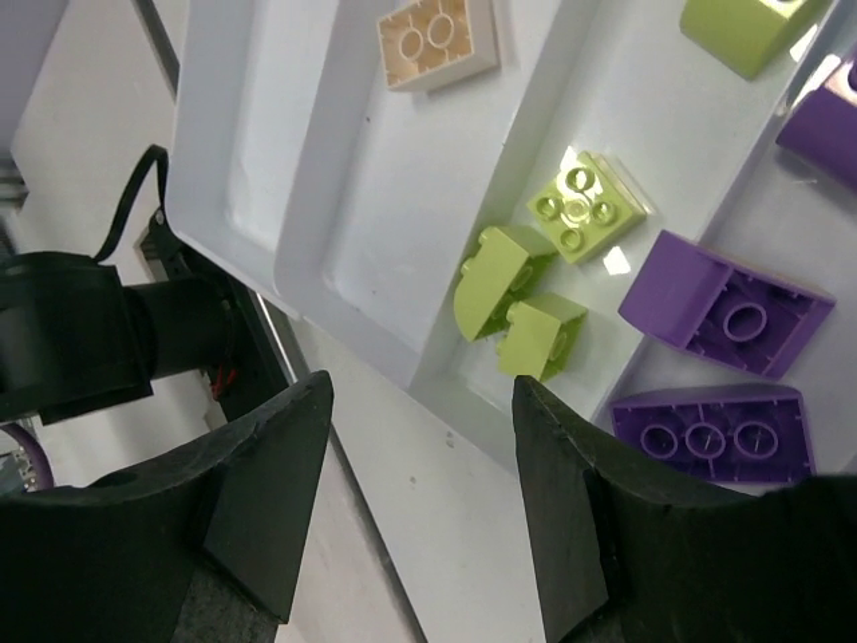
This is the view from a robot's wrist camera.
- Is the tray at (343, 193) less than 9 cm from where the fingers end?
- no
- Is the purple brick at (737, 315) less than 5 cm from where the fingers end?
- no
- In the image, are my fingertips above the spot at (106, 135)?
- no
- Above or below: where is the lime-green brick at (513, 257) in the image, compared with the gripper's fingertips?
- above
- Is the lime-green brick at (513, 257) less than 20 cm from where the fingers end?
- yes
